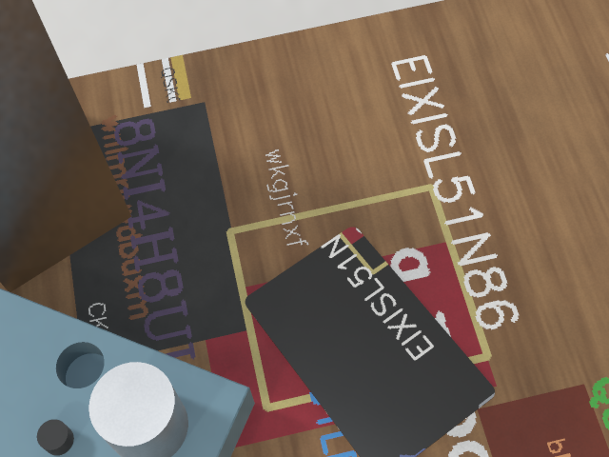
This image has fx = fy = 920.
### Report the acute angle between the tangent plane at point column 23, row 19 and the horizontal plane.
90 degrees

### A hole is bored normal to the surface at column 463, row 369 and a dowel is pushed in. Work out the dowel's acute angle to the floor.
90 degrees

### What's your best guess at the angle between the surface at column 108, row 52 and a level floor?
0 degrees

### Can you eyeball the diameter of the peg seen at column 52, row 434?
1 centimeter

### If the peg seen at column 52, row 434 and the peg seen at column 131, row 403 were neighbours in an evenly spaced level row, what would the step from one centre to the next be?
3 centimeters

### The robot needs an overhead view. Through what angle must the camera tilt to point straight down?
27 degrees

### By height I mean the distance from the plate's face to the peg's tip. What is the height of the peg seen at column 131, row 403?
3 centimeters

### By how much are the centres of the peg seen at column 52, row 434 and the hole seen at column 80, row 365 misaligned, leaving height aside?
3 centimeters

